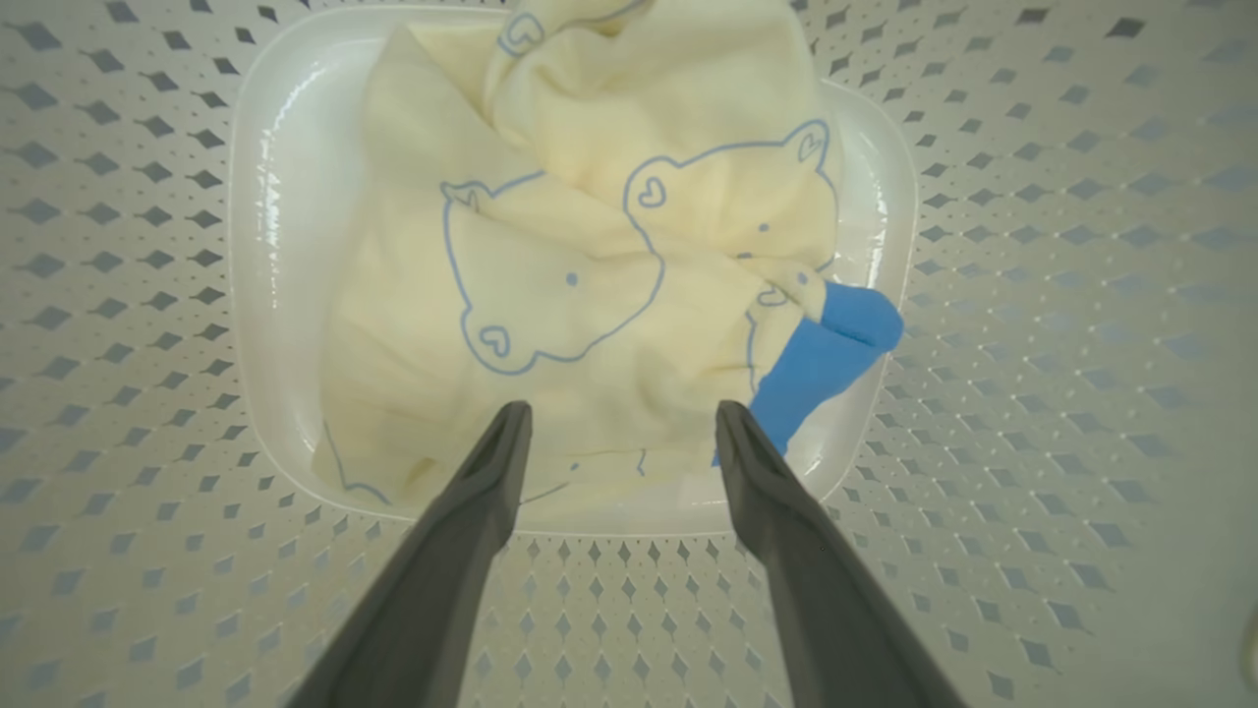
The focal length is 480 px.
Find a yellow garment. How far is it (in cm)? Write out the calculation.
Pixel: (596, 219)
Endpoints: (351, 256), (832, 256)
Apparent size = 832 - 351 = 481 px
True size ≈ 13.3 cm
Depth = focal length * true size / apparent size = 480 * 13.3 / 481 = 13.3 cm
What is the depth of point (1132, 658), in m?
0.09
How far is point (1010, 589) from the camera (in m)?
0.12
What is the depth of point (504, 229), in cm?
12.4
